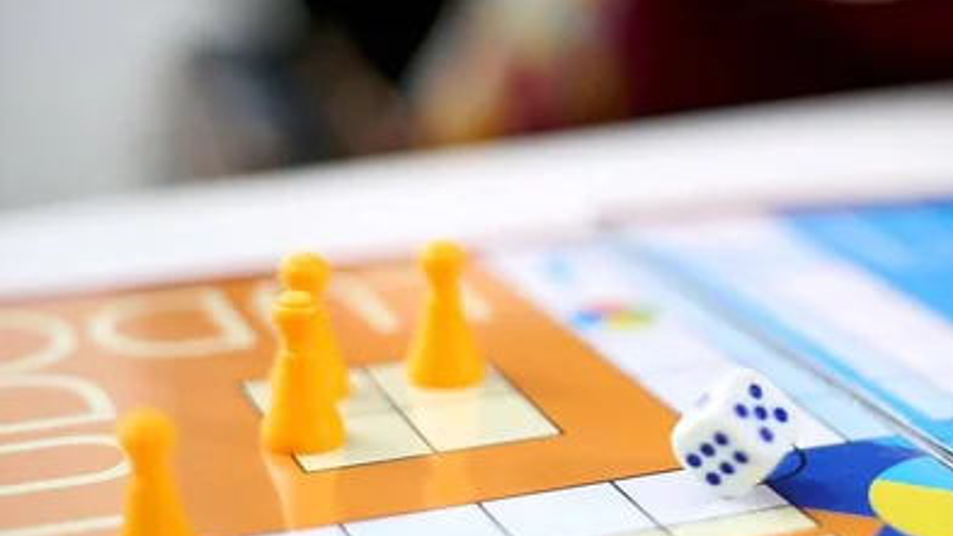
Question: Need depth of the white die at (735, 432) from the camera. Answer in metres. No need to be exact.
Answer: 0.38 metres

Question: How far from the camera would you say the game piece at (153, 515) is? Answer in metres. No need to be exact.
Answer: 0.35 metres

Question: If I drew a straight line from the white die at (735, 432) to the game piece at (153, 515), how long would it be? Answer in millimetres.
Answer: 79 millimetres

